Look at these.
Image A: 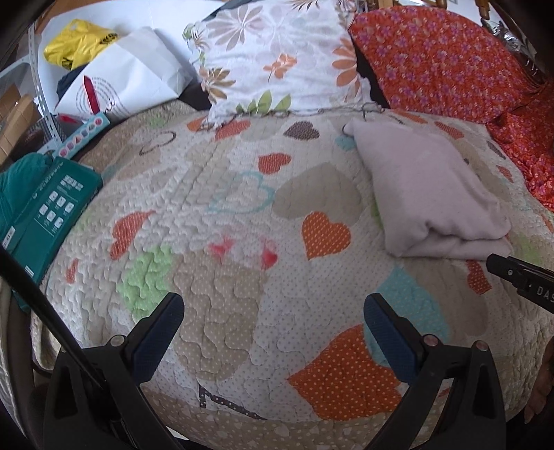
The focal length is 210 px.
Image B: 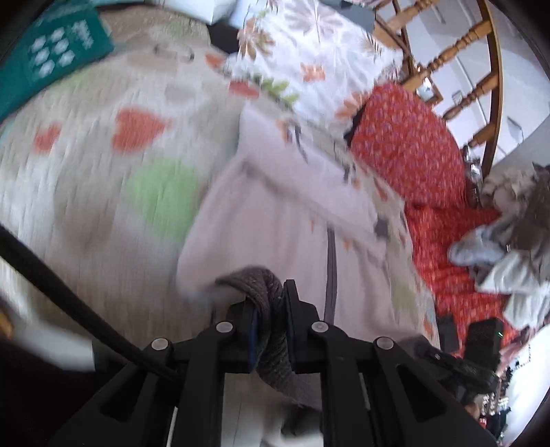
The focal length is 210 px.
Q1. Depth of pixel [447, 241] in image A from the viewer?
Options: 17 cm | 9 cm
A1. 17 cm

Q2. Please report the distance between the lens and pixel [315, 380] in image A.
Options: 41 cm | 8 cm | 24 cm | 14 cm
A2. 14 cm

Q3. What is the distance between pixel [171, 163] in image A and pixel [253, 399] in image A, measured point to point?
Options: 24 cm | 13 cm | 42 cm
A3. 42 cm

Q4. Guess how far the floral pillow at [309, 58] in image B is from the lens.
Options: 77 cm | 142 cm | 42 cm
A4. 42 cm

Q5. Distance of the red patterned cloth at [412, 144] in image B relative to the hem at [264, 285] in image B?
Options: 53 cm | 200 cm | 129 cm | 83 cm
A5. 83 cm

